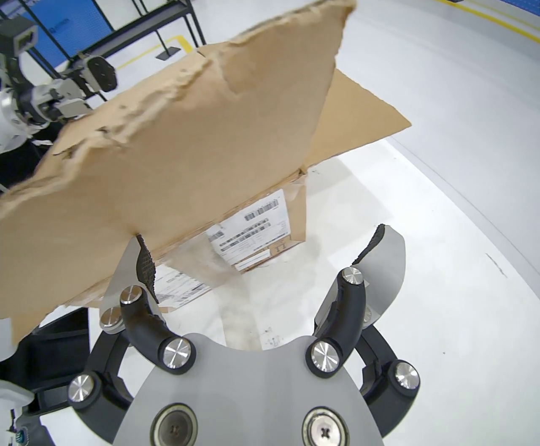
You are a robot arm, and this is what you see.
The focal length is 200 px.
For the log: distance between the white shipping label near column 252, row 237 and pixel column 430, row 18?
272.1 cm
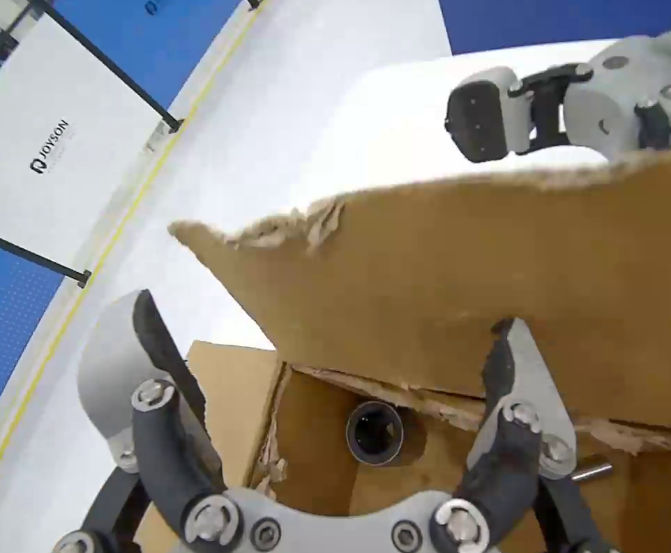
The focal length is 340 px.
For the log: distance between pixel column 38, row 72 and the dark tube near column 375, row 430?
298.8 cm
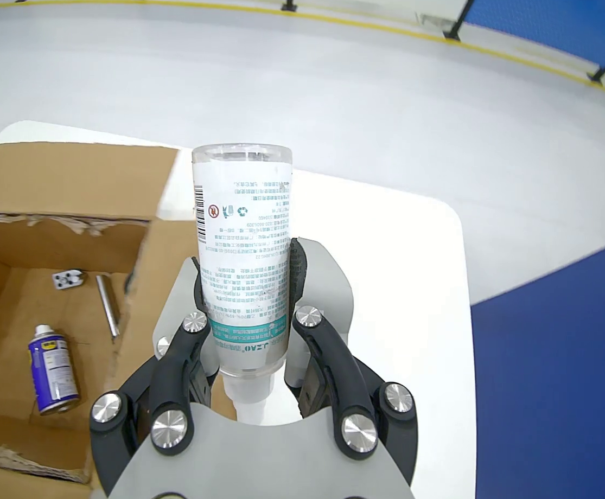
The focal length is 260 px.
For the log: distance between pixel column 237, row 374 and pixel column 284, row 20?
276.6 cm
